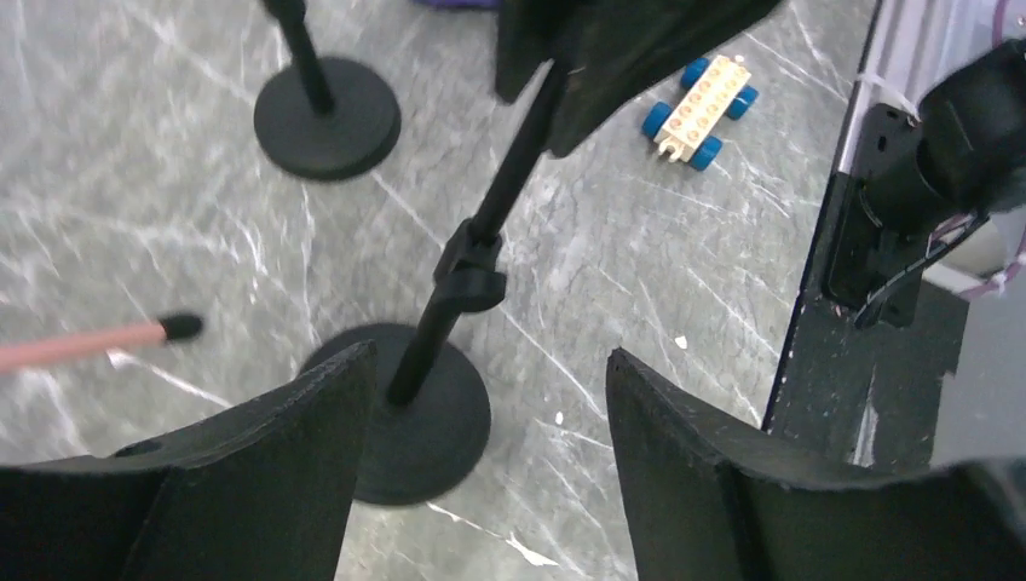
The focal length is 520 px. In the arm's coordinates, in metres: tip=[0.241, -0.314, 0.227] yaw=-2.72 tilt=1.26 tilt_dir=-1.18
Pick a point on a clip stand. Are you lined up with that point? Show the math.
Clip stand: at (326, 114)
Where the gripper would land, going straight down: (475, 431)
Gap right in the image ≈ -0.122 m
Gap up in the image ≈ 0.230 m
Image right, in the arm's axes = (cos(yaw), sin(yaw)) = (cos(-2.72), sin(-2.72)) = (-0.912, -0.409)
Image up, in the arm's axes = (-sin(yaw), cos(yaw)) = (0.409, -0.912)
Move = gap right × image right + gap up × image up = -0.122 × (-0.912, -0.409) + 0.230 × (0.409, -0.912) = (0.205, -0.160) m
Goal = tip + move = (0.241, -0.314) + (0.205, -0.160) = (0.446, -0.474) m
Distance to move = √(0.205² + (-0.160)²) = 0.260 m
Lined up (within 0.02 m)? 0.260 ≥ 0.02, so no
